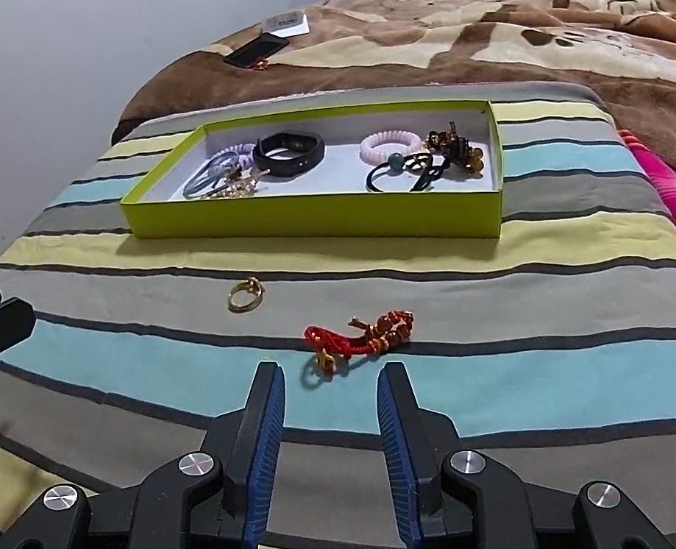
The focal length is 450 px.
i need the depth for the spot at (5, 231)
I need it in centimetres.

130.4 centimetres

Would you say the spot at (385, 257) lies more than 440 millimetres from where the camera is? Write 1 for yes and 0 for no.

0

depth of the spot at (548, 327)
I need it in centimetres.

20.4 centimetres

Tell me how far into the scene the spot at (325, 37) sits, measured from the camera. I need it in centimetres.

97.0 centimetres

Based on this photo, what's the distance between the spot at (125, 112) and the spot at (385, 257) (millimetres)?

924 millimetres

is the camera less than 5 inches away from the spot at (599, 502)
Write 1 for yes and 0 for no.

1

